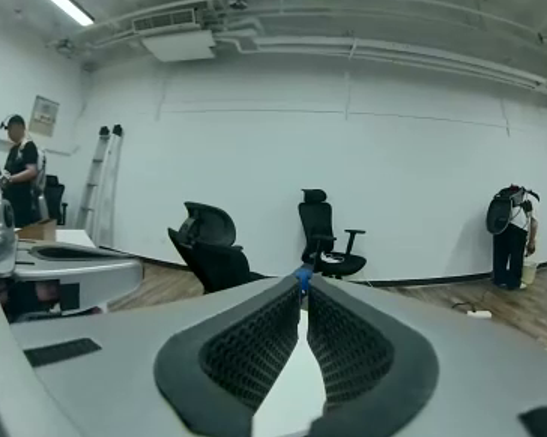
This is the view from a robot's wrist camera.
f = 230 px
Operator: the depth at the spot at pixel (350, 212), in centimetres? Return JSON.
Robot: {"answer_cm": 256.3}
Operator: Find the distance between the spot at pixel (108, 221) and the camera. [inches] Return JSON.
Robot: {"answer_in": 114.6}
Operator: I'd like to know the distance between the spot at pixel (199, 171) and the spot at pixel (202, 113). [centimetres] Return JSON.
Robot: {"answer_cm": 75.6}
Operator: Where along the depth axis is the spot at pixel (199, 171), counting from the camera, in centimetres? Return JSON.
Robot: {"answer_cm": 271.7}
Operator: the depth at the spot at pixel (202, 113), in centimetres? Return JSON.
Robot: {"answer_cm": 264.5}
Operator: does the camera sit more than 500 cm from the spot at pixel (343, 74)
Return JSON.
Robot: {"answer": false}
